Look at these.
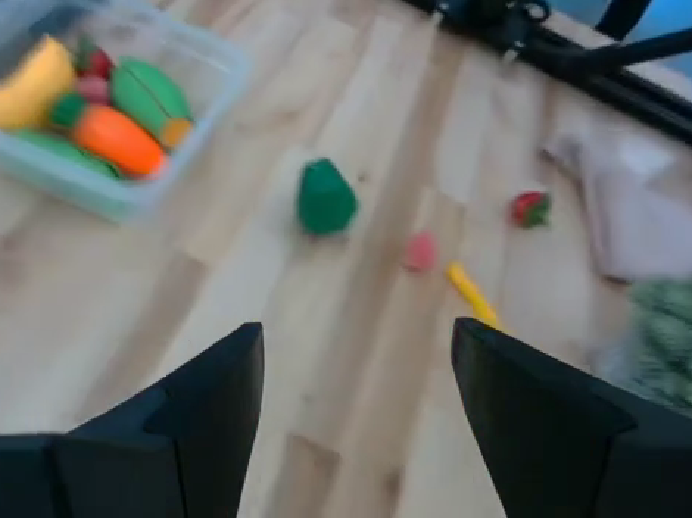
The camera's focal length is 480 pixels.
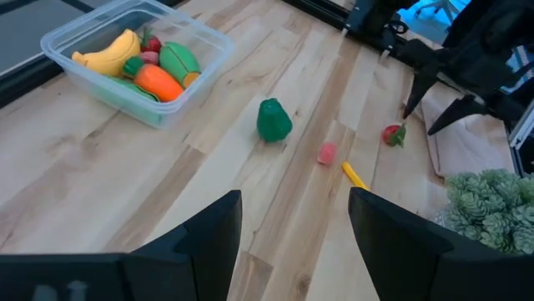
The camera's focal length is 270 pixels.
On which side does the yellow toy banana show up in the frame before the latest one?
left
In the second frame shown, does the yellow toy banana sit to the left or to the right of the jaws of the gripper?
left
